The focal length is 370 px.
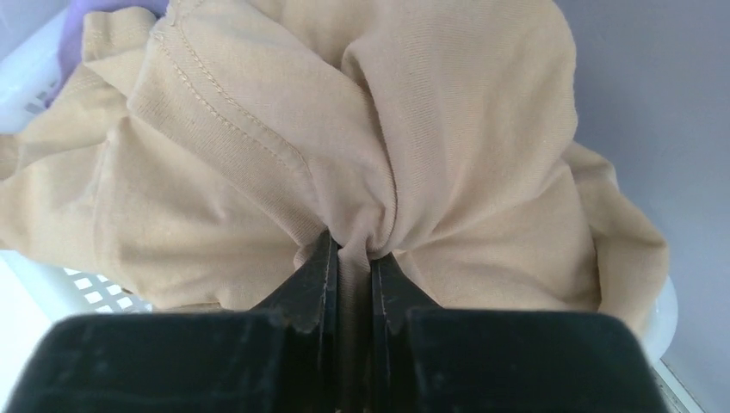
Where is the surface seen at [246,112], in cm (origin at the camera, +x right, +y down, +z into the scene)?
(-3.9, -3.1, 12.0)

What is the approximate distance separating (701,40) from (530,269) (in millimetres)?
104

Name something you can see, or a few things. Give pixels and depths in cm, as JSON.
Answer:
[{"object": "beige t-shirt", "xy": [448, 129], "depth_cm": 12.3}]

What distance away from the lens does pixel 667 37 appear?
141 mm

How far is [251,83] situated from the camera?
0.388 ft

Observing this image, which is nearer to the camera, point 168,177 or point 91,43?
point 168,177

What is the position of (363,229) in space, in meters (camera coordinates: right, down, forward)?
(-0.001, 0.006, 0.112)

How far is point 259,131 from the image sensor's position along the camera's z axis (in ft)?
0.397

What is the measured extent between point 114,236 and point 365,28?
0.443 feet

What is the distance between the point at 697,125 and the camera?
6.07 inches

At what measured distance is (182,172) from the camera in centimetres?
15.7

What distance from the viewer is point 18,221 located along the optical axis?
192 millimetres

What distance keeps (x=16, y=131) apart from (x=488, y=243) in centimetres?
27.4

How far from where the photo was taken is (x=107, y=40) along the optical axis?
0.201 metres

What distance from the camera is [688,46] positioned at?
5.41 inches

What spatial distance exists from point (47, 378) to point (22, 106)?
27.5cm

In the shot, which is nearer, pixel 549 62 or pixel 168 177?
pixel 549 62

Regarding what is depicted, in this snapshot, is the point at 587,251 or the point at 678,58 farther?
the point at 587,251
